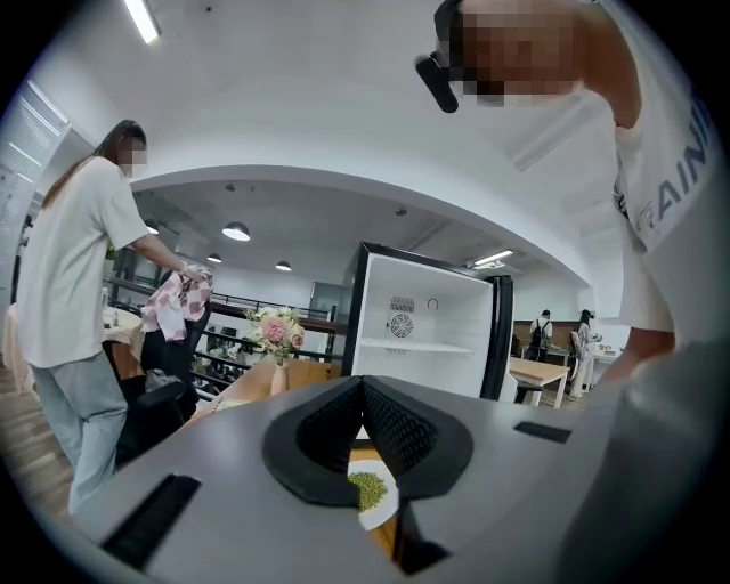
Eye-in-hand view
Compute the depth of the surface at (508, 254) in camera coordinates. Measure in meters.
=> 3.43 m
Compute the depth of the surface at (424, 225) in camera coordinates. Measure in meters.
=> 3.15 m
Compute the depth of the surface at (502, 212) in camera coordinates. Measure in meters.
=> 1.51 m
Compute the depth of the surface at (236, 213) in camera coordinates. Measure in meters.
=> 3.16 m
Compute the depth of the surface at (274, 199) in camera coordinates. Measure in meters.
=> 2.76 m
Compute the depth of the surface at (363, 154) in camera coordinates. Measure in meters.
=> 1.28 m
